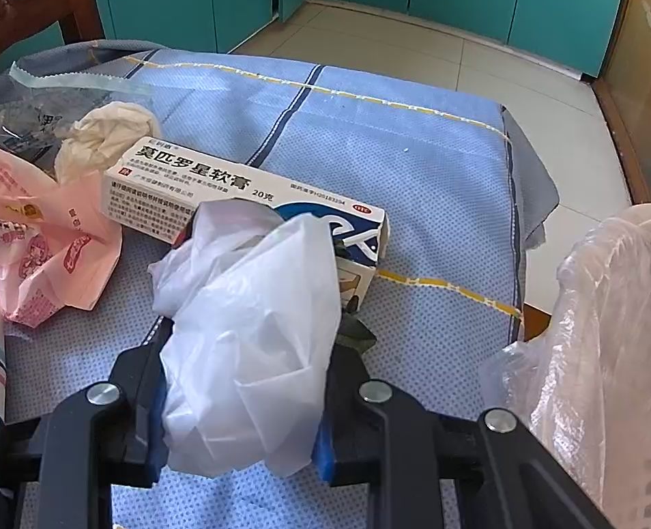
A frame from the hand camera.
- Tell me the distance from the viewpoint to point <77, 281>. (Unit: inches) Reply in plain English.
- Looking through the camera, point <77, 281> is about 6.7 inches away.
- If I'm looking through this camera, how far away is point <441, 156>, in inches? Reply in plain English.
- Measured from the camera, point <441, 156> is 10.3 inches away.
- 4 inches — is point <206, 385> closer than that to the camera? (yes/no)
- yes
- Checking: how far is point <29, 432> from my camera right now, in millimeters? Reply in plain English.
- The estimated depth of point <29, 432> from the camera is 64 millimeters.
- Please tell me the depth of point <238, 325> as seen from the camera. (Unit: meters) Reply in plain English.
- Along the camera's viewing axis, point <238, 325> is 0.082 meters out.
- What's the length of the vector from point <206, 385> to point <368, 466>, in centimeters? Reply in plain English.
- Between point <206, 385> and point <368, 466>, the distance is 3.5 centimeters.
